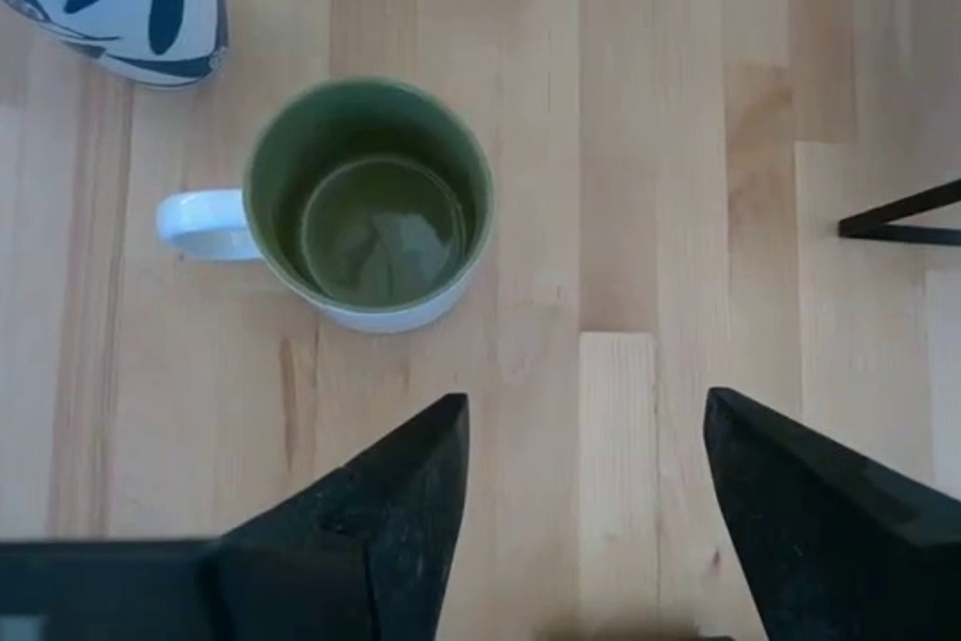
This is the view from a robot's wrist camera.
<question>If the gripper must move toward the handle, should it shift right or left in this view?
(A) right
(B) left</question>
<answer>B</answer>
<question>Which way does the handle travel if it's shoved outward, away from the photo's middle, left or right?
(A) left
(B) right</question>
<answer>A</answer>
<question>From the wrist camera's view, which side of the mug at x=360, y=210 faces away from the gripper: right or left?
(A) left
(B) right</question>
<answer>A</answer>
<question>To close the sideways distance to the mug, should the arm shift right or left as seen by the wrist camera?
(A) right
(B) left</question>
<answer>B</answer>
